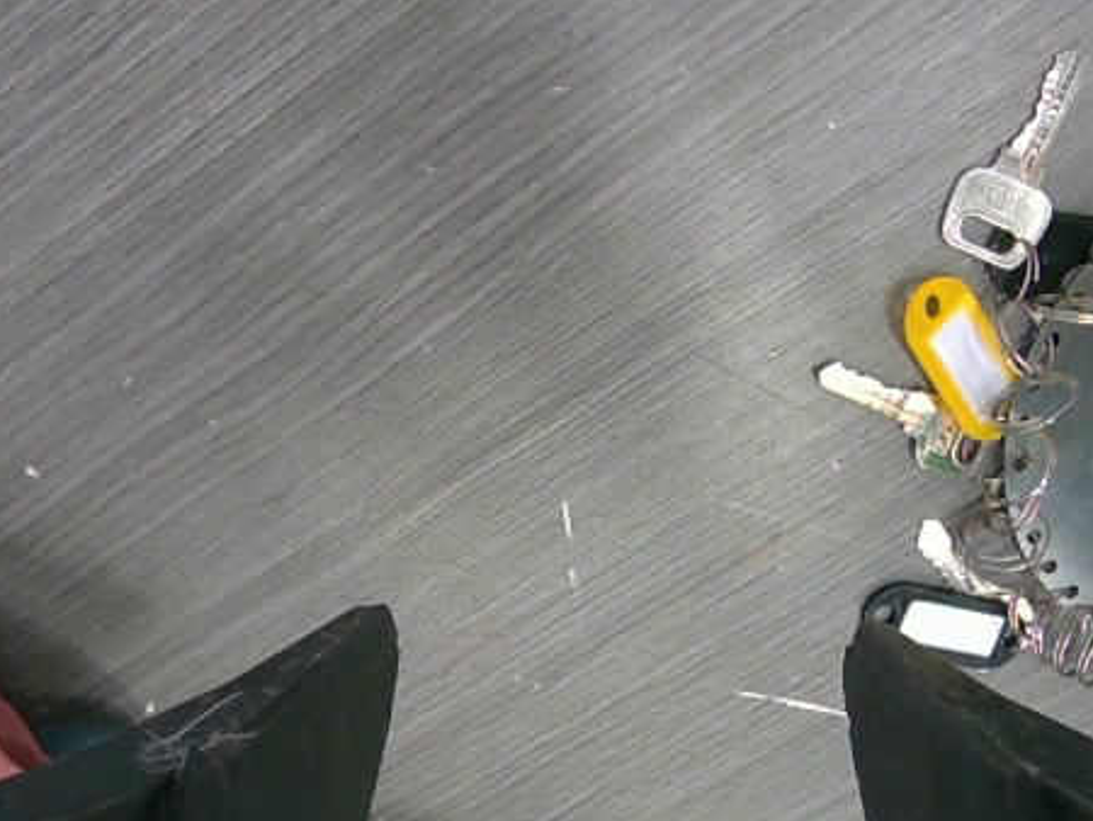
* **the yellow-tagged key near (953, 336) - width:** 21 mm
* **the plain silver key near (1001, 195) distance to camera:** 235 mm
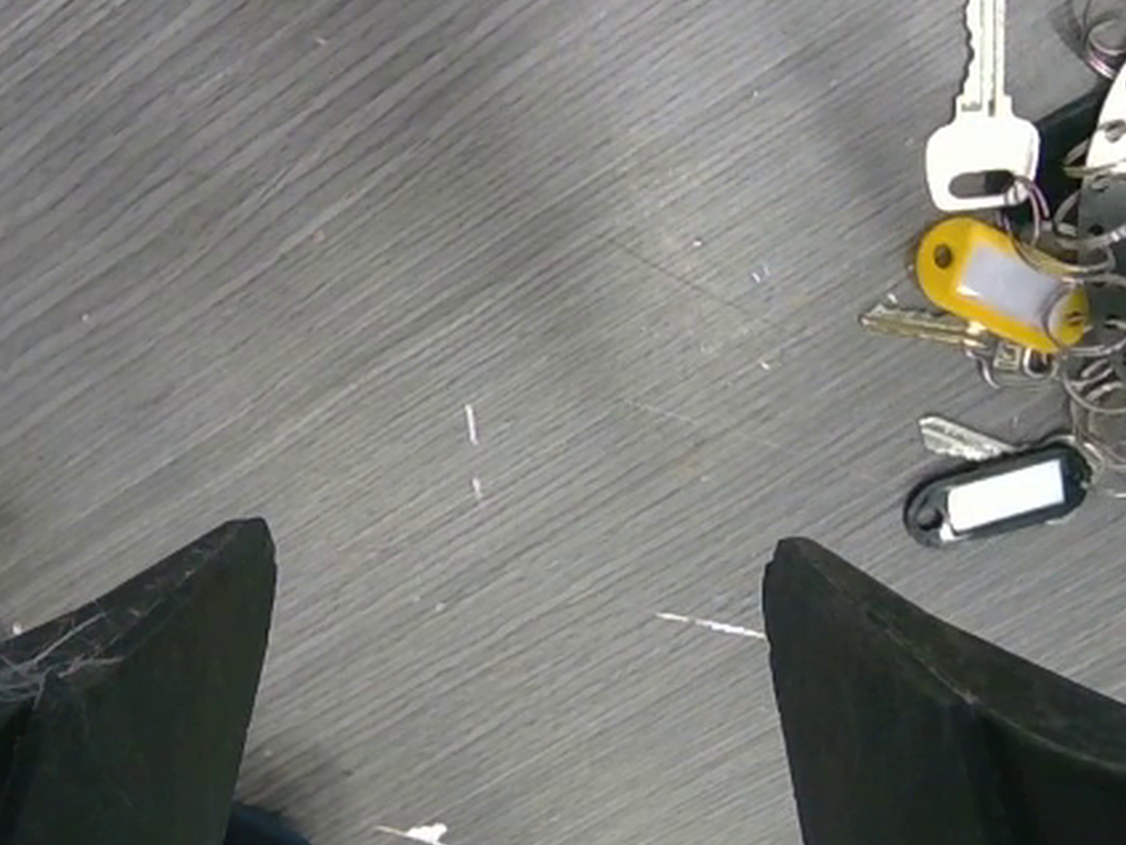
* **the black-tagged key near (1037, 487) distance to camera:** 272 mm
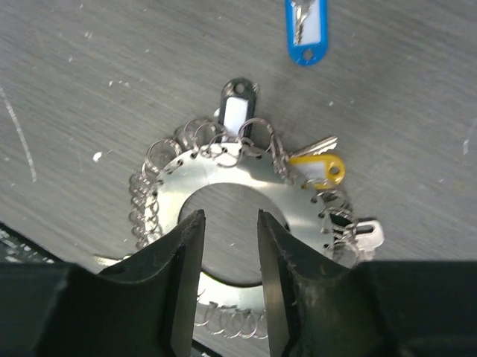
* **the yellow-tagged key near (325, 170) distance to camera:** 184 mm
